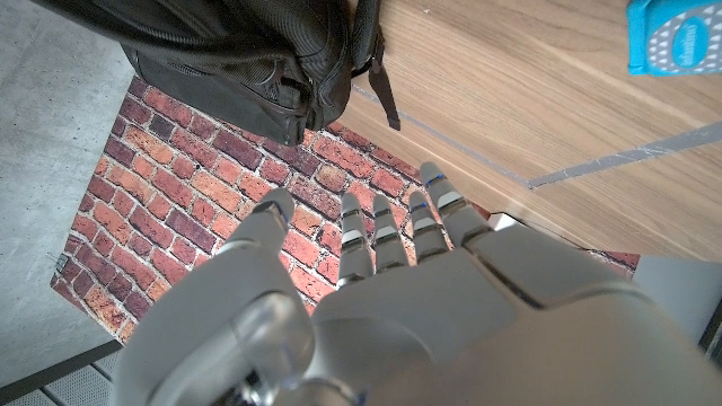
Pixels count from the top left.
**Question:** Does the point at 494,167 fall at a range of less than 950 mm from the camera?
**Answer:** yes

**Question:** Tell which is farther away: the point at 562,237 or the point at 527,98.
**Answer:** the point at 562,237

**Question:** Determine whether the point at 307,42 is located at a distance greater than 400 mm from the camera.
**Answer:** no

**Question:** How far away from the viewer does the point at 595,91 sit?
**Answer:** 219 mm

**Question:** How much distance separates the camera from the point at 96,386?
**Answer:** 1267 mm

